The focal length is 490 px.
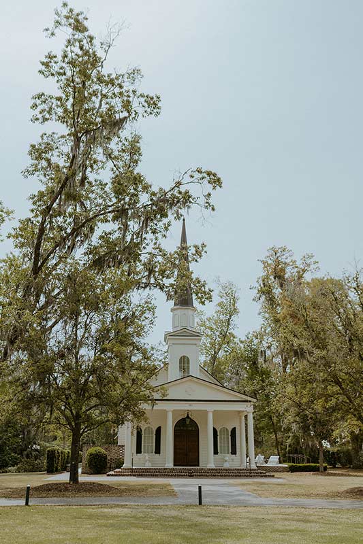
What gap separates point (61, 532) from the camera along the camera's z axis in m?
8.52

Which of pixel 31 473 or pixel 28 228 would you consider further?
pixel 31 473

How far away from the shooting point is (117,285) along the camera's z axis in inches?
687

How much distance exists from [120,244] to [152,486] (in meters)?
9.71

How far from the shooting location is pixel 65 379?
57.5ft

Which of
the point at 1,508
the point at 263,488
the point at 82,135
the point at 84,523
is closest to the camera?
the point at 84,523

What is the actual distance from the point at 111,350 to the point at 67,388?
2118 mm

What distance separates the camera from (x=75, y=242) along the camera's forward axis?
16328 mm

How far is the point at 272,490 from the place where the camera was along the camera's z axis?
1775 centimetres

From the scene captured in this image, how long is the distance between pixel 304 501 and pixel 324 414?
562 cm

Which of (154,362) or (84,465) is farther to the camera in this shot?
(84,465)

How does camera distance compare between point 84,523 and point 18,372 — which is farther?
point 18,372

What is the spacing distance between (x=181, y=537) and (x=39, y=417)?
11086 mm

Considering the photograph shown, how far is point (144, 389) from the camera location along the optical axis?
1959 centimetres

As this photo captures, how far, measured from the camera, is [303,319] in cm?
1881

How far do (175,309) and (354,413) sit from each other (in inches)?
715

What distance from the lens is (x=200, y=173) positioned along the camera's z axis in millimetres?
16203

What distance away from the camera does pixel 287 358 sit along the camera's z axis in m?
36.3

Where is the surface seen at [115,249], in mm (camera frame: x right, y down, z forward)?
(-2164, -725, 16156)

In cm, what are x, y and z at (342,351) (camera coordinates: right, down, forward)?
(557, 274, 1703)

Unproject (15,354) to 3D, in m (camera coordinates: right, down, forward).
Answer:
(-5.61, 2.79, 16.64)

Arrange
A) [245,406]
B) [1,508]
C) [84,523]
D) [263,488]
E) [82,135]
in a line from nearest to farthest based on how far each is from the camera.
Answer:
[84,523] → [1,508] → [82,135] → [263,488] → [245,406]

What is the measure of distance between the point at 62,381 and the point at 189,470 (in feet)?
39.9
